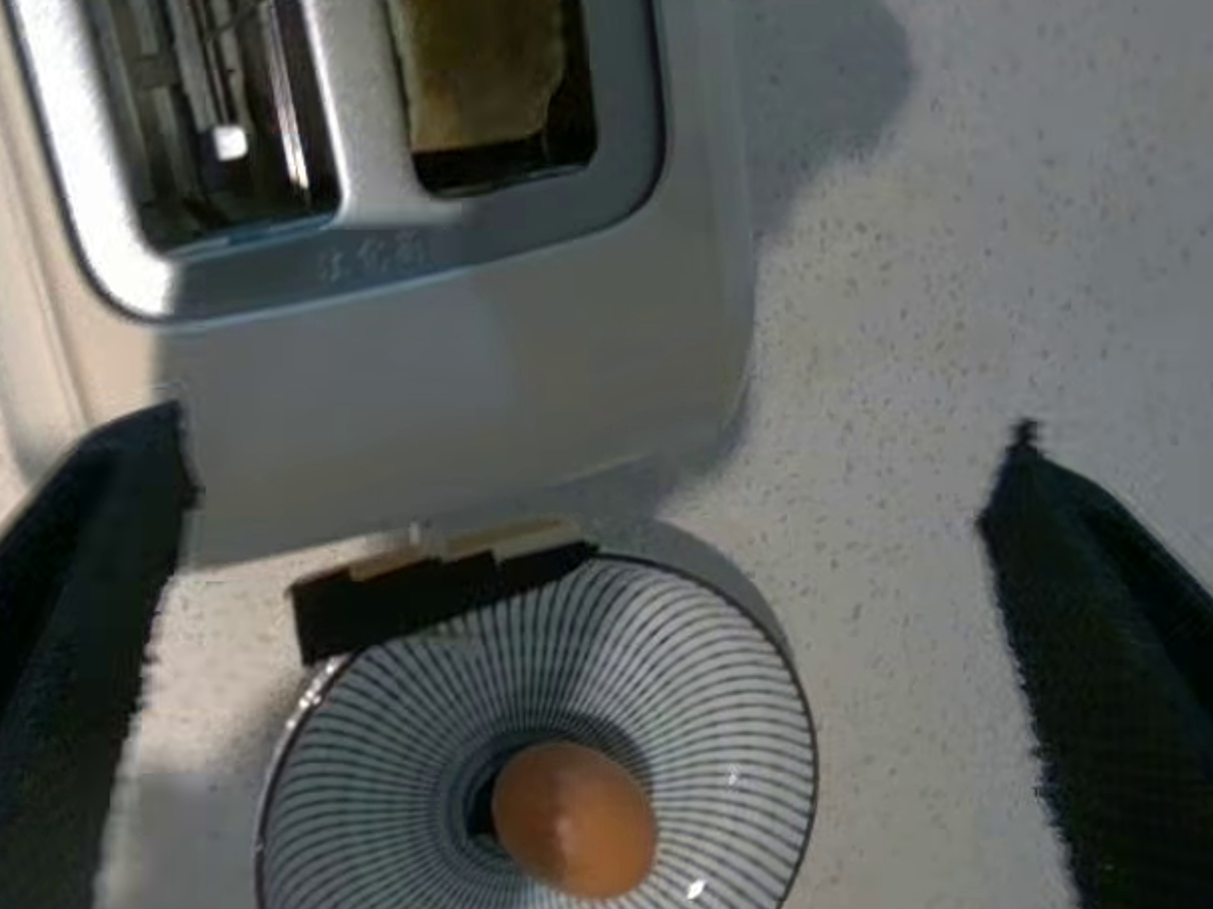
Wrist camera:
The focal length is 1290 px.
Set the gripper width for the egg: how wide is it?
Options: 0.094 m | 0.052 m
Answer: 0.052 m
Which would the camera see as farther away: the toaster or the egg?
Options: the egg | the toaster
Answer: the egg
